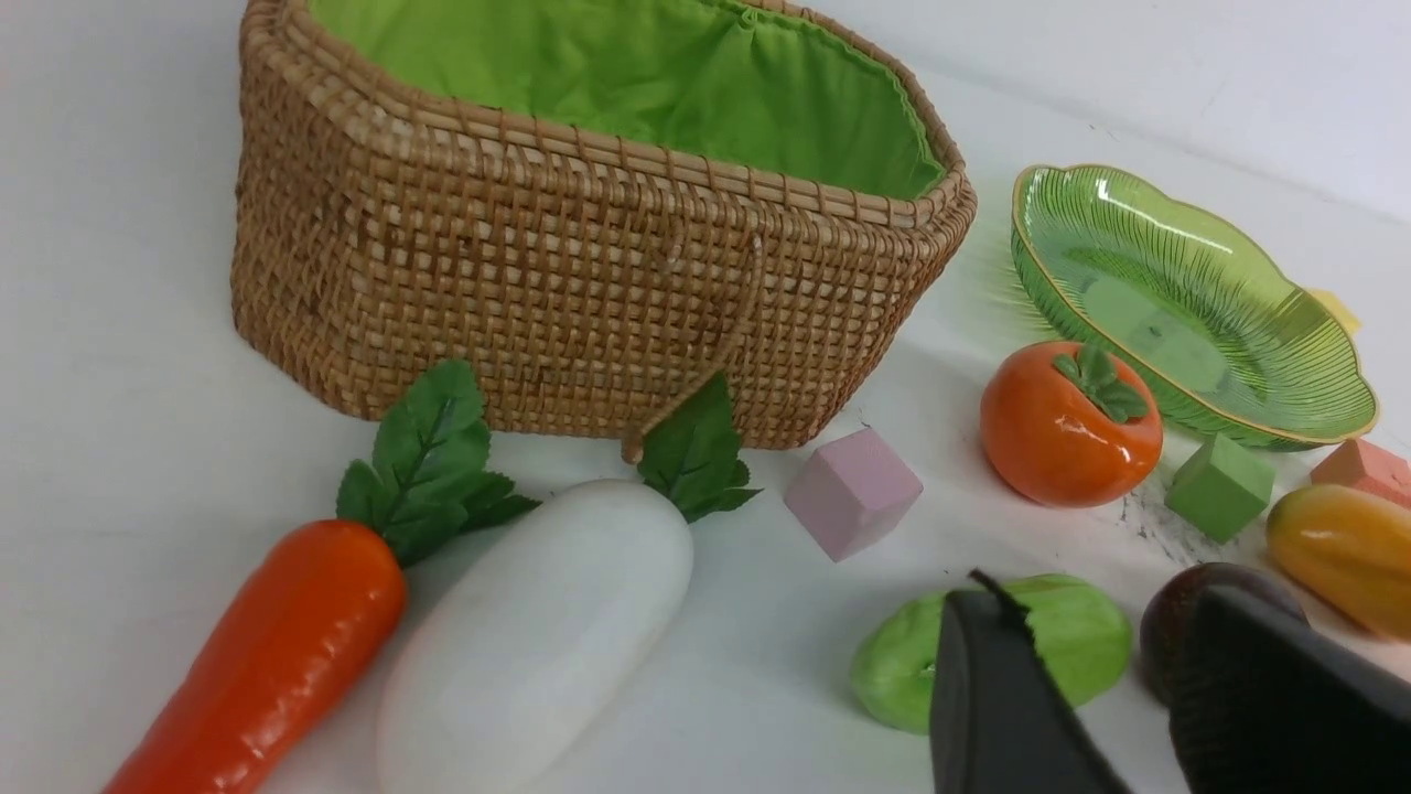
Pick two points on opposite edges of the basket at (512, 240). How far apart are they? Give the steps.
Real span ≈ 25.7 cm
Opposite edges: (238, 204), (964, 232)
Apparent span = √((964 - 238)² + (232 - 204)²) = 727 px
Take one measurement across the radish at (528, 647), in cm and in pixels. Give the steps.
Real span ≈ 5.5 cm
Opposite edges: (456, 584), (600, 711)
Apparent span = √((600 - 456)² + (711 - 584)²) = 192 px
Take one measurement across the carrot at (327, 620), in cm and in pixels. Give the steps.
Real span ≈ 4.0 cm
Opposite edges: (265, 559), (370, 662)
Apparent span = √((370 - 265)² + (662 - 559)²) = 147 px
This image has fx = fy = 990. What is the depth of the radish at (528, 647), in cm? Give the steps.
Distance = focal length · real span / apparent span = 990 · 5.5 / 192 = 28.4 cm
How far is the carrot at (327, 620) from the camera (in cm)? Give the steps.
Distance = focal length · real span / apparent span = 990 · 4.0 / 147 = 26.9 cm
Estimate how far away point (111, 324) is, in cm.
34.7
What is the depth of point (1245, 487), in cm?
47.0
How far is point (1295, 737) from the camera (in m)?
0.10
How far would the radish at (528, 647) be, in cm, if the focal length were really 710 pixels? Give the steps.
Distance = focal length · real span / apparent span = 710 · 5.5 / 192 = 20.3 cm
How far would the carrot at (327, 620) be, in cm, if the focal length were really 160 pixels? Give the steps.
Distance = focal length · real span / apparent span = 160 · 4.0 / 147 = 4.4 cm
